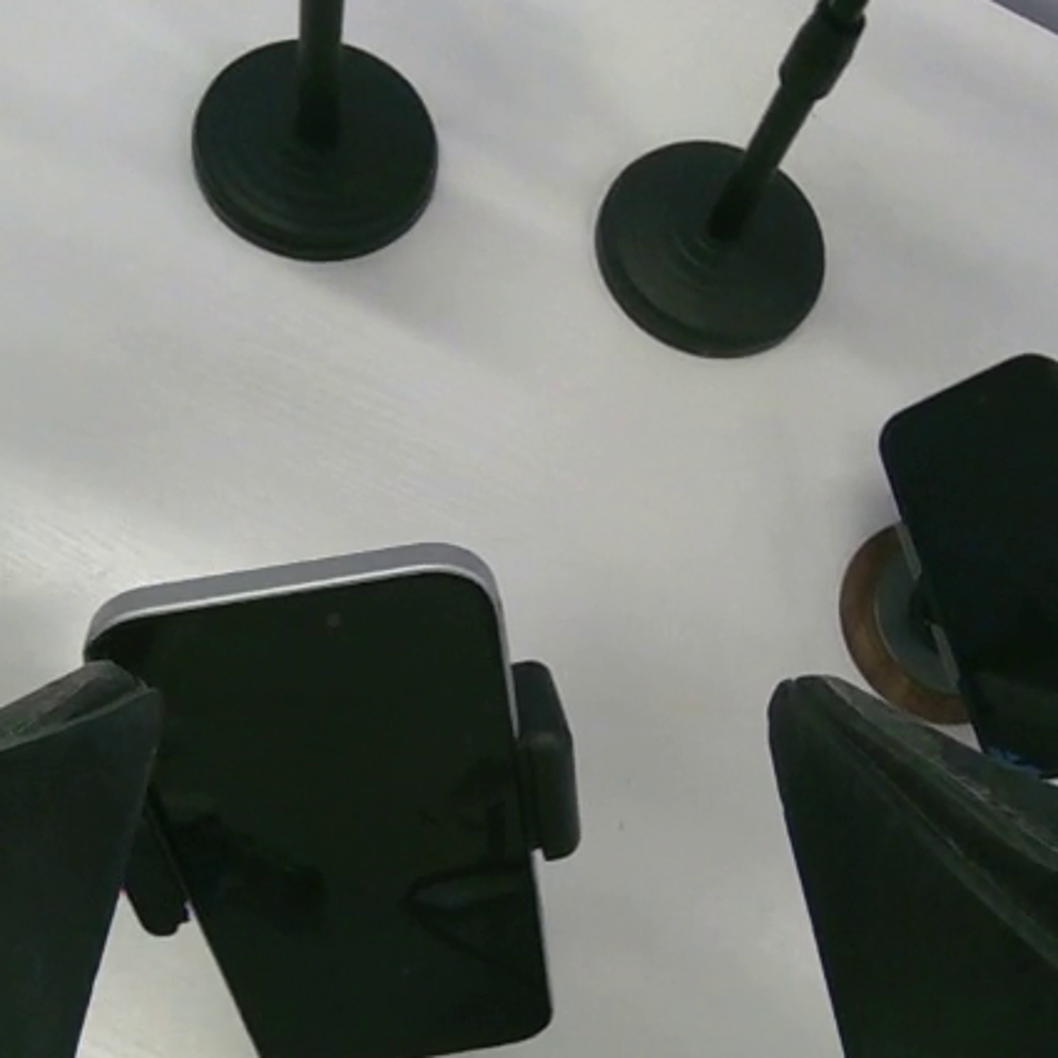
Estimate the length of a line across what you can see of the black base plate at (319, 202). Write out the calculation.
Physical size ~ 10.9 cm
Edge pixels: (195, 151), (436, 151)
Size in pixels = 436 - 195 = 241 px
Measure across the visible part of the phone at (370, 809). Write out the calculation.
Physical size ~ 7.0 cm
Edge pixels: (163, 842), (522, 785)
Size in pixels = sqrt((522 - 163)**2 + (842 - 785)**2) = 363 px
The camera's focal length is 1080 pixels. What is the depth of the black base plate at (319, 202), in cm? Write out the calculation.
Depth = focal length * physical size / size in pixels = 1080 * 10.9 / 241 = 48.8 cm
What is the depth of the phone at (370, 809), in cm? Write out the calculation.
Depth = focal length * physical size / size in pixels = 1080 * 7.0 / 363 = 20.8 cm
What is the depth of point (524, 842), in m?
0.217
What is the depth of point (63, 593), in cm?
42.6
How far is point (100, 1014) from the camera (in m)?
0.387
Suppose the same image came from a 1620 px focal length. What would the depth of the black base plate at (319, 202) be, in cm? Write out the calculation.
Depth = focal length * physical size / size in pixels = 1620 * 10.9 / 241 = 73.3 cm
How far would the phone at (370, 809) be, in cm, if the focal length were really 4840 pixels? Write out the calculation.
Depth = focal length * physical size / size in pixels = 4840 * 7.0 / 363 = 93.3 cm
